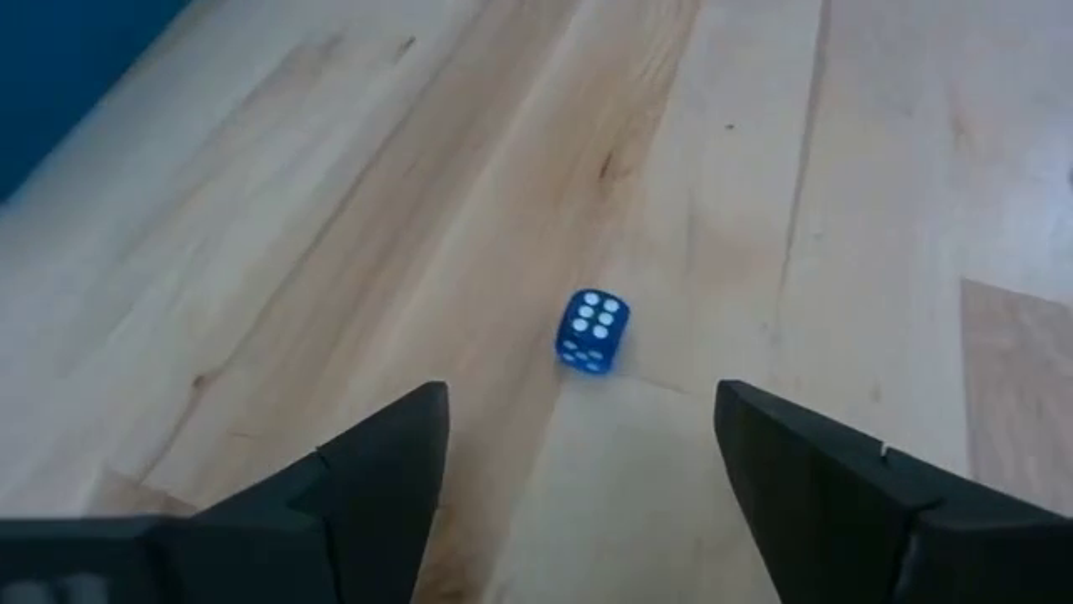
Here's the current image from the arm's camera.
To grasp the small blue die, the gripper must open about 1.4 cm.
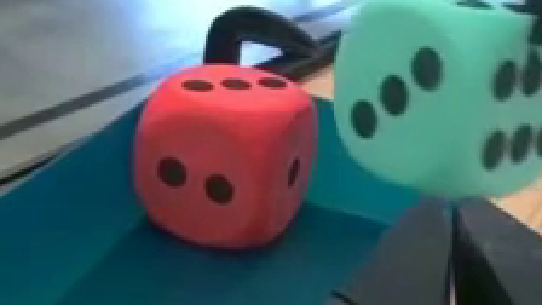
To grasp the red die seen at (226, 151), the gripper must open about 10.1 cm.
